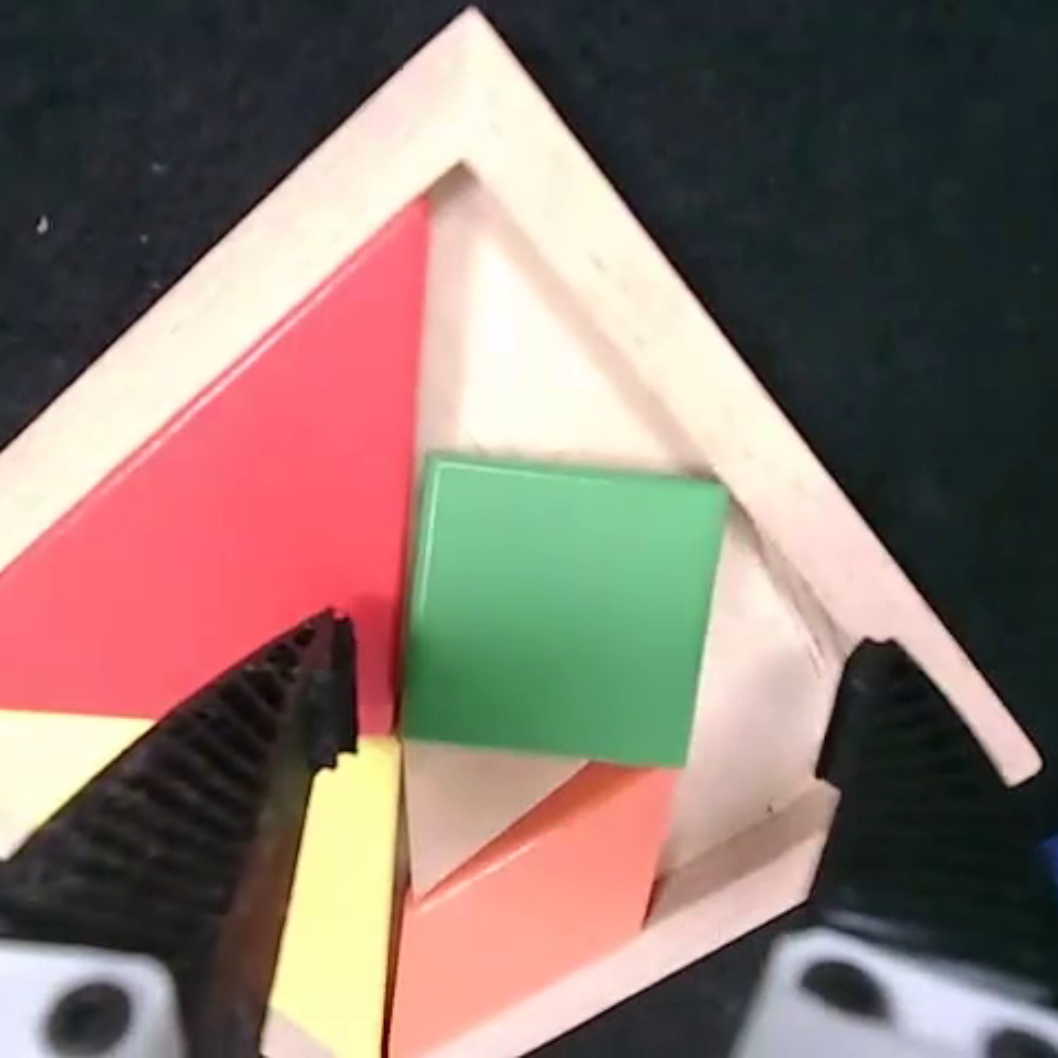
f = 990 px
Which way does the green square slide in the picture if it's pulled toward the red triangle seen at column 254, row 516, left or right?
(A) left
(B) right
(A) left
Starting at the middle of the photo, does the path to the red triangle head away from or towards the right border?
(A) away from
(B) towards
(A) away from
